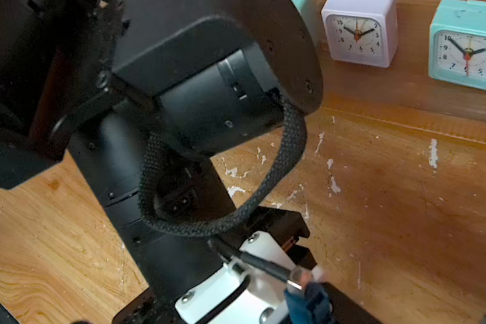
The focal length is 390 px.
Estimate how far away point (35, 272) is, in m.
0.408
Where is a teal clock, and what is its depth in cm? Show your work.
Position in the image: (474, 28)
Endpoints: (461, 85), (480, 1)
Span in the image = √((480 − 461)² + (85 − 1)²) = 86 px
True span ≈ 6.6 cm
Depth = focal length × true span / span in the image = 390 × 6.6 / 86 = 29.9 cm
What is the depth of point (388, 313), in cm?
29.3
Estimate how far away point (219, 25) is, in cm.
12.3
